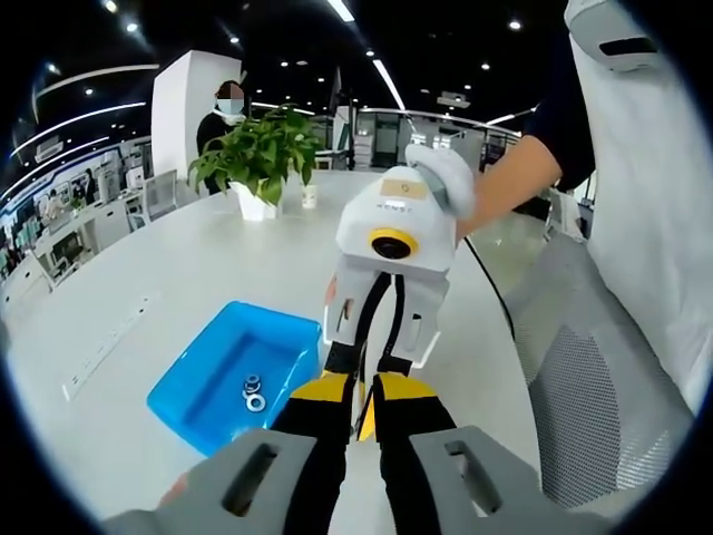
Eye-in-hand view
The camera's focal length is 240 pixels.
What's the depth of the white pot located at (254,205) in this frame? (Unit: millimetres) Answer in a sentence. The depth of the white pot located at (254,205) is 621mm.
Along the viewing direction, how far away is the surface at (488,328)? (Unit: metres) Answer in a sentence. From the viewpoint of this photo, the surface at (488,328) is 0.299m away.
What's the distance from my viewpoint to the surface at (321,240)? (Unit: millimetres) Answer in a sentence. The distance between the lens and the surface at (321,240) is 535mm.
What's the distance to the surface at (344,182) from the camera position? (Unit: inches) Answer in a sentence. The distance between the lens and the surface at (344,182) is 48.9in.
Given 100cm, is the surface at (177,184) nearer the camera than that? Nope
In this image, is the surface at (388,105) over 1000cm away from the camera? Nope
